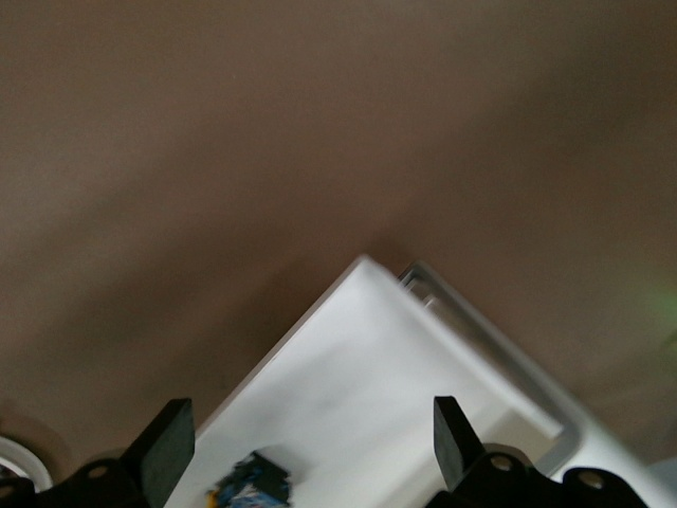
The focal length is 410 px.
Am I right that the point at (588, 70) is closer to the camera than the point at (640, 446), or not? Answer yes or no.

Yes.

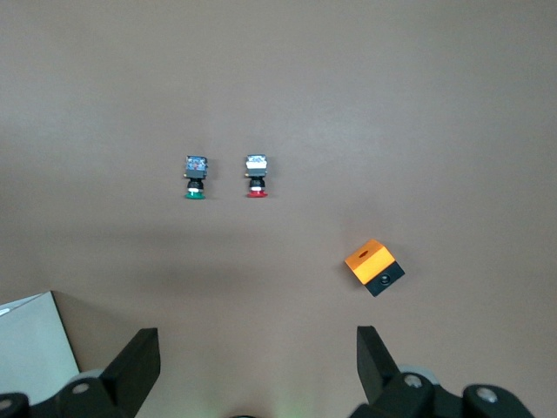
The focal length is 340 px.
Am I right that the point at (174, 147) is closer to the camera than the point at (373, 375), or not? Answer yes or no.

No.

